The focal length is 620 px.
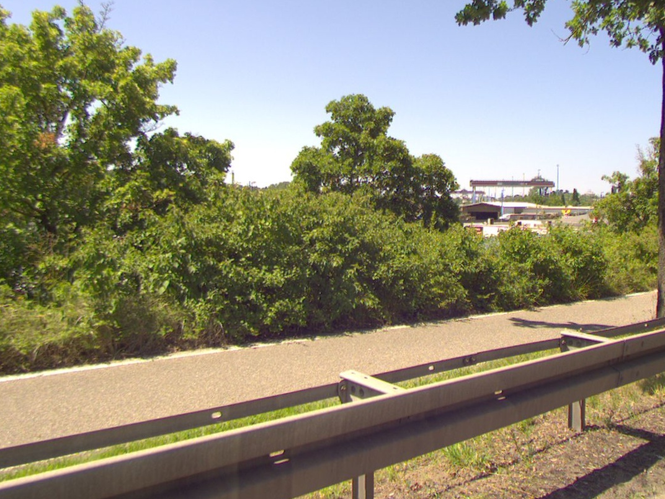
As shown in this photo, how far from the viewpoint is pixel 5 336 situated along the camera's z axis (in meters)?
5.33

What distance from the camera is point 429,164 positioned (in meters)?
16.9

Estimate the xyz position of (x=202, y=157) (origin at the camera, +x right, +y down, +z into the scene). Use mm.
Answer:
(-2086, -1429, 9940)

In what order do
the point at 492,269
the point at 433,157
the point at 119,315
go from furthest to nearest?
the point at 433,157
the point at 492,269
the point at 119,315

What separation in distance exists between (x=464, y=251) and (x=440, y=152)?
896 centimetres

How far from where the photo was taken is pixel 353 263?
914 centimetres

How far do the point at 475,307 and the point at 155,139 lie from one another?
530 centimetres

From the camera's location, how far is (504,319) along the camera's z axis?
8596 mm

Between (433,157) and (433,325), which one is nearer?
(433,325)

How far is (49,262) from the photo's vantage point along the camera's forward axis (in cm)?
700

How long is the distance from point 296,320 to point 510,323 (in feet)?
10.1

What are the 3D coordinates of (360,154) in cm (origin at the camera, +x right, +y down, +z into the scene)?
(77, -245, 1649)

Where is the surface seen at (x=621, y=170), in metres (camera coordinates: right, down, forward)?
(11.31, -2.96, 23.60)

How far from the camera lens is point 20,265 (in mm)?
7723

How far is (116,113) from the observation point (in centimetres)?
787

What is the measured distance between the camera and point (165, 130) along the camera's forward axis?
9.97 meters

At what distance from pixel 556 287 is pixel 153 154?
23.4ft

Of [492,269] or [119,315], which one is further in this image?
[492,269]

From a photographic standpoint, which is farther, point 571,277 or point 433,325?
point 571,277

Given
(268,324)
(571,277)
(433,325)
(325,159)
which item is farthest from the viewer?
(325,159)

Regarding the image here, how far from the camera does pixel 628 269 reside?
1282 centimetres

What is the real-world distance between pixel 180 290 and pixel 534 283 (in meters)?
6.30

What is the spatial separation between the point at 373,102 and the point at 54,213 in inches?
467
